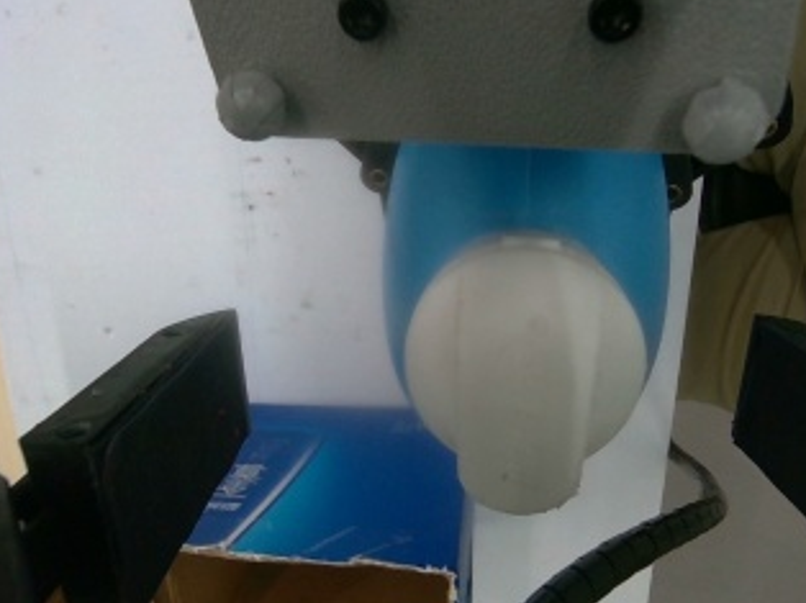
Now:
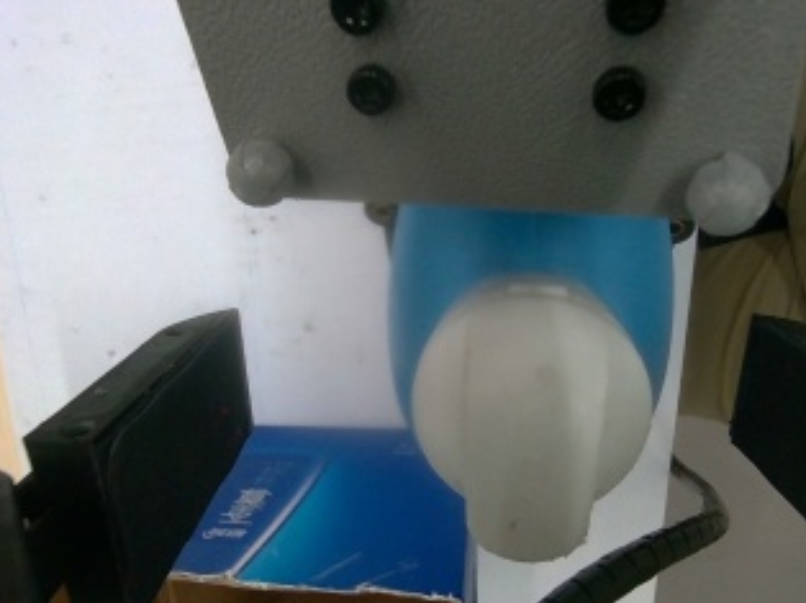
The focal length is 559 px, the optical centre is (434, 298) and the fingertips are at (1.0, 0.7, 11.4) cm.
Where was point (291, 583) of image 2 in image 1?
[284, 555]
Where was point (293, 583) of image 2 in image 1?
[287, 555]
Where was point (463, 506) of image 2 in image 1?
[455, 462]
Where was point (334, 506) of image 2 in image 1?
[330, 482]
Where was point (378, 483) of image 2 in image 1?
[374, 461]
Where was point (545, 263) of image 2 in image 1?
[539, 219]
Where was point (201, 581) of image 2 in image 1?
[195, 552]
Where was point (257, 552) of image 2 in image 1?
[251, 525]
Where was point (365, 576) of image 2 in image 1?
[359, 548]
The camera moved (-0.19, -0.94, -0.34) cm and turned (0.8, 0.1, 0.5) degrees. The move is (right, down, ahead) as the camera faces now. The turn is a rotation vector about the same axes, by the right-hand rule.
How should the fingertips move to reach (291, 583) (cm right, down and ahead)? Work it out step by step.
Same point in image 1: (284, 555)
Lens distortion: small
Corrected for the turn = (284, 555) rotated by (-0.8, -0.1, -0.5) degrees = (284, 566)
Parallax in y = 566 − 583 = -17 px
Pixels from centre = 566 − 298 = 268 px
Depth = (focal length × move down − pixels from centre × move ahead) / parallax = (559 × (-0.94) − 268 × (-0.34)) / (-17) = (-525.46 − (-91.12)) / (-17) = -434.34 / (-17) = 25.5 cm
Right of the camera = (x − centre x) × depth / focal length = (291 − 434) × 25.5 / 559 = -6.5 cm
Down from the camera = (y − centre y) × depth / focal length = (583 − 298) × 25.5 / 559 = 13.0 cm
Offset = (right, down, depth) − fingertips = (-6.5, 13.0, 25.5) − (1.0, 0.7, 11.4) = (-7.5, 12.3, 14.1) cm
If I closed now, would that point be between the fingertips? no
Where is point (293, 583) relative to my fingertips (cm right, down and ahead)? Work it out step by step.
Same point in image 1: (287, 555)
Lens distortion: small
Corrected for the turn = (287, 555) rotated by (-0.8, -0.1, -0.5) degrees = (287, 566)
Parallax in y = 566 − 583 = -17 px
Pixels from centre = 566 − 298 = 268 px
Depth = (focal length × move down − pixels from centre × move ahead) / parallax = (559 × (-0.94) − 268 × (-0.34)) / (-17) = (-525.46 − (-91.12)) / (-17) = -434.34 / (-17) = 25.5 cm
Right of the camera = (x − centre x) × depth / focal length = (293 − 434) × 25.5 / 559 = -6.4 cm
Down from the camera = (y − centre y) × depth / focal length = (583 − 298) × 25.5 / 559 = 13.0 cm
Offset = (right, down, depth) − fingertips = (-6.4, 13.0, 25.5) − (1.0, 0.7, 11.4) = (-7.4, 12.3, 14.1) cm
If I closed now, would that point be between the fingertips? no
